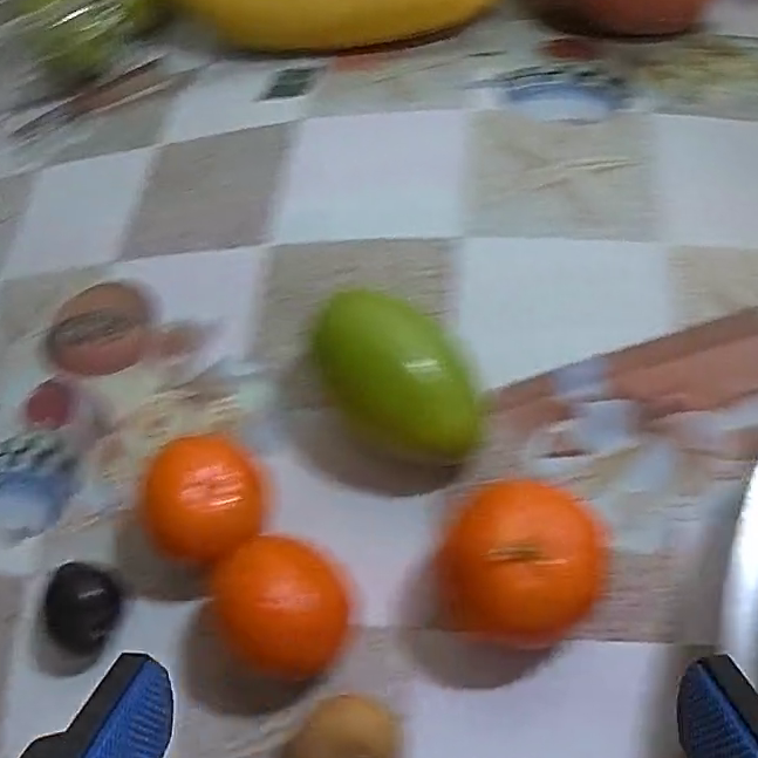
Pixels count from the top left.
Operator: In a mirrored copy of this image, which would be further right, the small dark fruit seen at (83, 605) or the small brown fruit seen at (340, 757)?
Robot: the small dark fruit
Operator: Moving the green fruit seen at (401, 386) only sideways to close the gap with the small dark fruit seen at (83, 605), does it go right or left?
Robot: left
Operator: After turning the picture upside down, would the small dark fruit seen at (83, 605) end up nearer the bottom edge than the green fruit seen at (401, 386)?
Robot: no
